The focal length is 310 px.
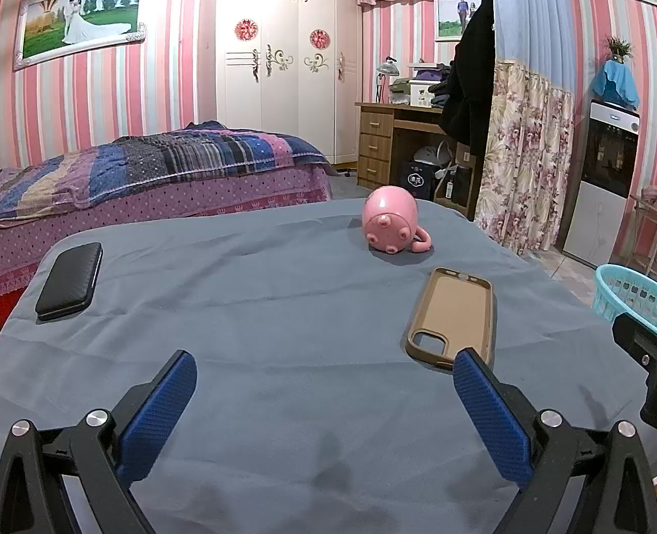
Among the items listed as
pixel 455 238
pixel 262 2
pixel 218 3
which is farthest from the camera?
pixel 262 2

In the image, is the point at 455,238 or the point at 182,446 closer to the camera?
the point at 182,446

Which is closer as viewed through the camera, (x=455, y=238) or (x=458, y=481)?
(x=458, y=481)

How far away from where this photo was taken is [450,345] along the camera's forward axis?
0.258 m

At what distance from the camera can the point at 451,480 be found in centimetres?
15.1

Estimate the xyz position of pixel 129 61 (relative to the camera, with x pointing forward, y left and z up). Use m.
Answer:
(2.001, 1.825, 1.893)

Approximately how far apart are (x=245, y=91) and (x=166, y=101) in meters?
0.864

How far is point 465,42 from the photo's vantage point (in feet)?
4.522

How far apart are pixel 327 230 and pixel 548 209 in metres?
1.547

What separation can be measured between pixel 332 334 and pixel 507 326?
0.179 m

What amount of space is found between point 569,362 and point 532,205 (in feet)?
4.505

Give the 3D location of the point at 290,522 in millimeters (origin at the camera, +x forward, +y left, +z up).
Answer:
(130, 20, -141)

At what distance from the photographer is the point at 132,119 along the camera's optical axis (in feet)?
7.530

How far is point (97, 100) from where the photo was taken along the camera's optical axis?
1987 millimetres

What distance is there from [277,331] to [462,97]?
1.931 metres

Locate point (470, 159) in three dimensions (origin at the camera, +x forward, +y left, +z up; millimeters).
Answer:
(1834, -928, 698)

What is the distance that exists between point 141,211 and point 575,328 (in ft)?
4.045

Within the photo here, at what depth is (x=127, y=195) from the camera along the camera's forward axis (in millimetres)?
939

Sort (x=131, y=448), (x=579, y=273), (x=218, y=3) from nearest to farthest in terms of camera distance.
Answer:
(x=131, y=448), (x=579, y=273), (x=218, y=3)

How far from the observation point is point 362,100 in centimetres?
302.7

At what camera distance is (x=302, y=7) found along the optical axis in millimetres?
2211

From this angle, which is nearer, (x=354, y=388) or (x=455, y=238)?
(x=354, y=388)

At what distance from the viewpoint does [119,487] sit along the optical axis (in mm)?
40
